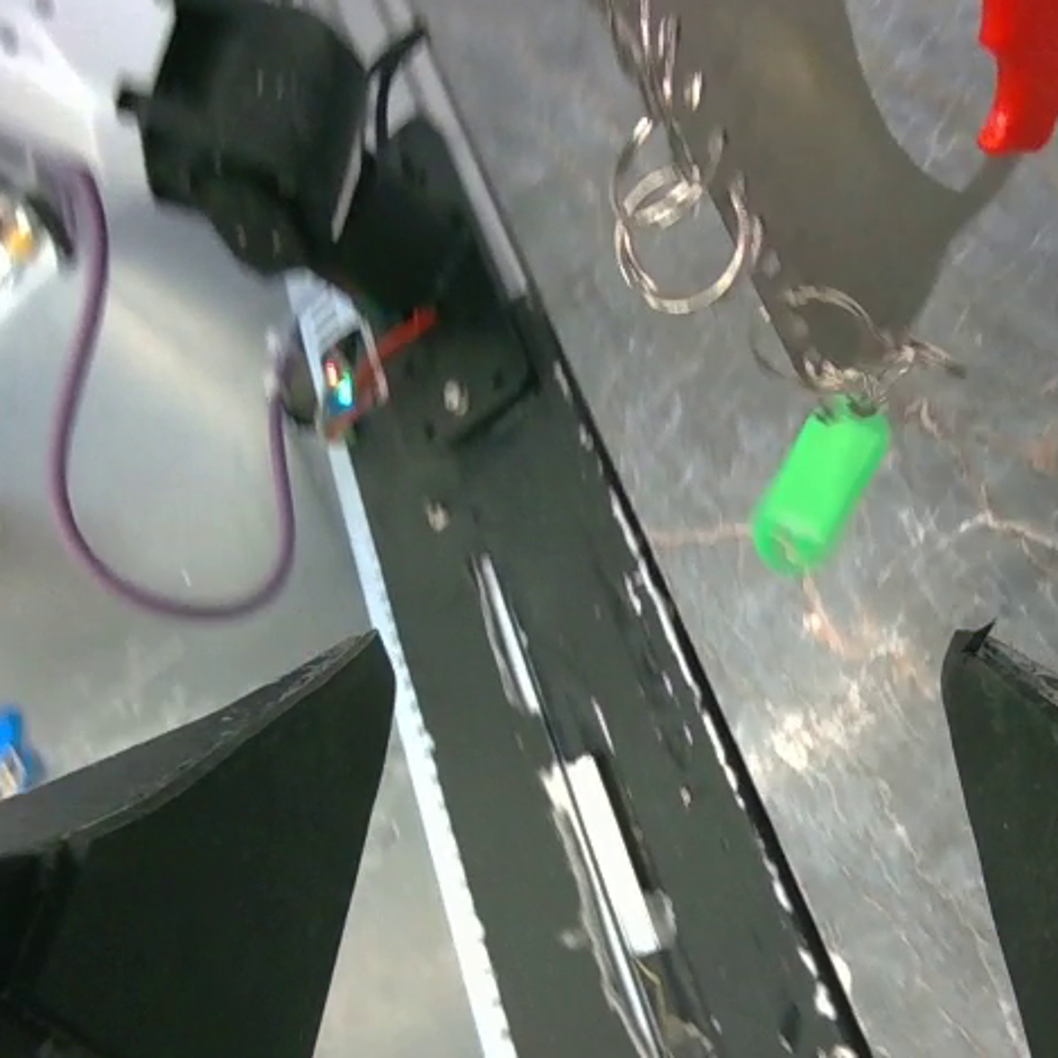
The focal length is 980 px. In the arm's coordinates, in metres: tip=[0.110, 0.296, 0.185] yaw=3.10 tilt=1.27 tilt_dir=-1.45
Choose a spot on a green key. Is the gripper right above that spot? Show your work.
Green key: pixel (838, 452)
Spot straight below the gripper: (936, 775)
Error right in the image ≈ 0.004 m
Error up in the image ≈ 0.066 m
Image right, in the arm's axes = (cos(yaw), sin(yaw)) = (cos(3.10), sin(3.10)) = (-0.999, 0.042)
Image up, in the arm's axes = (-sin(yaw), cos(yaw)) = (-0.042, -0.999)
Move = error right · image right + error up · image up = 0.004 · (-0.999, 0.042) + 0.066 · (-0.042, -0.999) = (-0.007, -0.066) m
Goal = tip + move = (0.110, 0.296) + (-0.007, -0.066) = (0.103, 0.230) m
Length of the move = √((-0.007)² + (-0.066)²) = 0.066 m
Lined up (within 0.02 m)? 0.066 ≥ 0.02, so no
